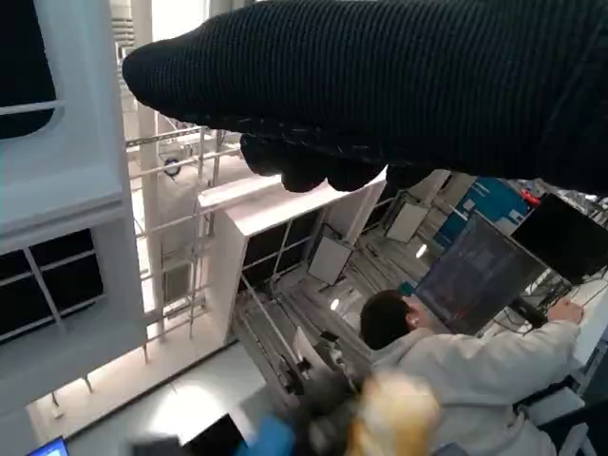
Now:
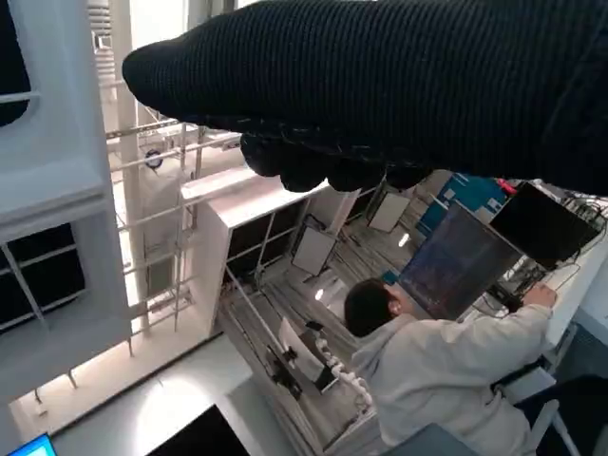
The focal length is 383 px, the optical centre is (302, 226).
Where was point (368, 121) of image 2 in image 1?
on the gripper
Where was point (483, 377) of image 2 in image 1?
[505, 396]
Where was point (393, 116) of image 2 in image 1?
on the gripper
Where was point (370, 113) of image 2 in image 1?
on the gripper
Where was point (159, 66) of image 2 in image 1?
on the gripper
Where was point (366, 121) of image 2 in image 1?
on the gripper
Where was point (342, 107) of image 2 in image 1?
on the gripper
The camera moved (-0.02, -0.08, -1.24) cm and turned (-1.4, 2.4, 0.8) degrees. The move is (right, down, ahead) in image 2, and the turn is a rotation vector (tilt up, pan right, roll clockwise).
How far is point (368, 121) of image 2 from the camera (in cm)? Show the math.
Same point in image 1: it moves with the camera, so can't triangulate
Depth ≈ 6.1 cm
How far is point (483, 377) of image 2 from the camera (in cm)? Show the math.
Same point in image 1: (505, 396)
Lens distortion: small
Without the rotation = (505, 396) rotated by (1.4, -2.4, -0.8) degrees = (485, 379)
Disparity in x = 485 - 483 = 2 px, too small to triangulate
Depth ≈ 90.1 cm
